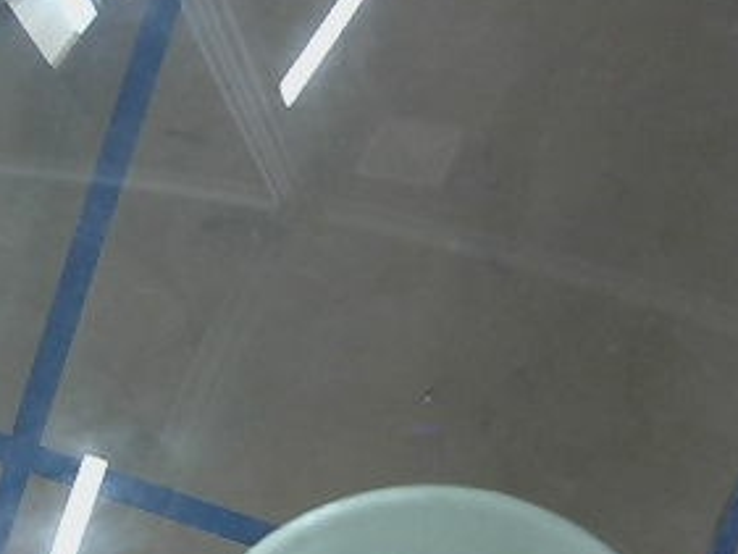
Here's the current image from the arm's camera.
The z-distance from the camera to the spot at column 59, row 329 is 31.7 centimetres.
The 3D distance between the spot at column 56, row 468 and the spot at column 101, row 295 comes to 5.6 centimetres.
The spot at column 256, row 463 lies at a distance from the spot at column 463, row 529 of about 23.0 centimetres.
